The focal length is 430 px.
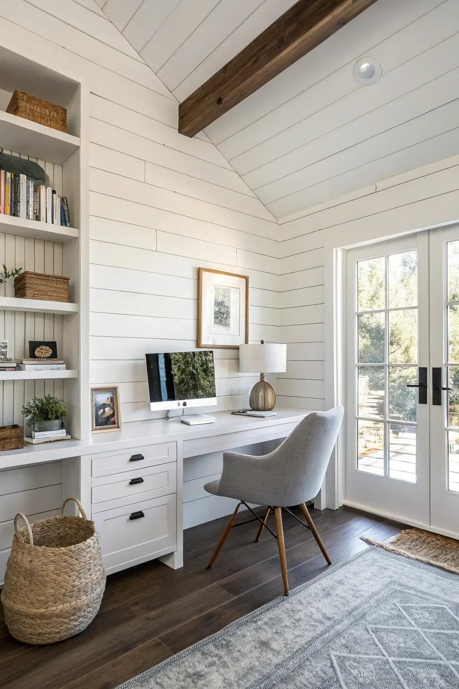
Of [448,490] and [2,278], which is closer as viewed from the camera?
[2,278]

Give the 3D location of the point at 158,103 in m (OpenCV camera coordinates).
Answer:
(-0.48, -1.63, 2.93)

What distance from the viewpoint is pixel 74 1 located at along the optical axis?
2494 millimetres

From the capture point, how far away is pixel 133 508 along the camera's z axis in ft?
7.23

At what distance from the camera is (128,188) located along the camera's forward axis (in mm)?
2750

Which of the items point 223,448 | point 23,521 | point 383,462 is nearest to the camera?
point 23,521

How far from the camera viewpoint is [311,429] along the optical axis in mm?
2070

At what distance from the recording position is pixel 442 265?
2.80 m

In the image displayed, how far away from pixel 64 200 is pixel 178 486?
1642 mm

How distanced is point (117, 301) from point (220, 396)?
108 cm

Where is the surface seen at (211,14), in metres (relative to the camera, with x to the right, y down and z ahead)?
(-0.10, -1.83, 2.40)

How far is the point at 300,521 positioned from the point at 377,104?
2.57 metres

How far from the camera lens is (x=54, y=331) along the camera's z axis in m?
2.39

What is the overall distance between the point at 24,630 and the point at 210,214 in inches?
105

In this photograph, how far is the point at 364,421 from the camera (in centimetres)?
324

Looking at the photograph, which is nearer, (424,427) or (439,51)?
(439,51)

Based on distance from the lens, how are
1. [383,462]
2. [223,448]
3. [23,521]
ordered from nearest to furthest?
[23,521]
[223,448]
[383,462]

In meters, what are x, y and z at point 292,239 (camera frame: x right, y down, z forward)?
(0.53, -0.89, 3.68)

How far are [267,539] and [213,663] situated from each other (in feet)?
3.78

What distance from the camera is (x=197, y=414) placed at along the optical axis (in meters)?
2.95

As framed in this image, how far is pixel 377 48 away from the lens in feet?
7.50

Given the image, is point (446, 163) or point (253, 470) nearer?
point (253, 470)

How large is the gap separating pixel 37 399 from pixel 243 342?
5.46 ft
